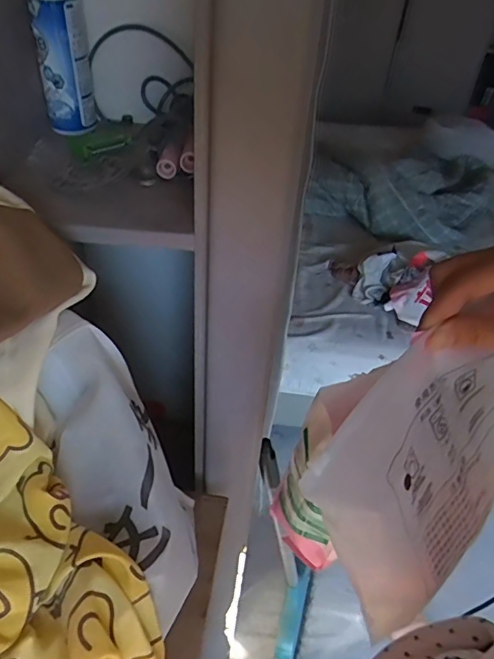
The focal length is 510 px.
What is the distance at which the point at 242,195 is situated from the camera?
0.392 m

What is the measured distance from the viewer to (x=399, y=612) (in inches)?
13.31

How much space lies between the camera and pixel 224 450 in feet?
1.925

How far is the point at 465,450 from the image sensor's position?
1.189ft

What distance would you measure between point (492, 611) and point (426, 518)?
1.084ft

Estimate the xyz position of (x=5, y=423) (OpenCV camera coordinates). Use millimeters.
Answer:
(-163, 64, 337)

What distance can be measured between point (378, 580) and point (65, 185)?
41.1cm

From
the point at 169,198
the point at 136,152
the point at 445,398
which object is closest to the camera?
the point at 445,398

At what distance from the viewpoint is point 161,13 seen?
19.65 inches

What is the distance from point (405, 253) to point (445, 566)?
131.1 centimetres

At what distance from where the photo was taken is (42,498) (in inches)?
12.71

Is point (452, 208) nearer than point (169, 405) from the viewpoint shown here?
No

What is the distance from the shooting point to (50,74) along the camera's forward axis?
0.513 meters

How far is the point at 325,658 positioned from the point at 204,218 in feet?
3.793

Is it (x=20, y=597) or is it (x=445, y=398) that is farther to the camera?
(x=445, y=398)

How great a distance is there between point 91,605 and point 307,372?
1.187m

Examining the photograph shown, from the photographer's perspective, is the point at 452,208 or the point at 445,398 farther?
the point at 452,208

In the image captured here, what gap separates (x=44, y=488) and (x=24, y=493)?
14 millimetres

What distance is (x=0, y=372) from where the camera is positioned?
34.8 cm

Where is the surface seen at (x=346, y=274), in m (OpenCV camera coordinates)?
(0.309, -0.169, 1.613)

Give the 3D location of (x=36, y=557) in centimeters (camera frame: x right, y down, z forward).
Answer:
(-12.9, 14.0, 30.4)

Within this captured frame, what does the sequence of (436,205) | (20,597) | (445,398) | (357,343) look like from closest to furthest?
(20,597), (445,398), (357,343), (436,205)

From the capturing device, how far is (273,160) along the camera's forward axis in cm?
37.4
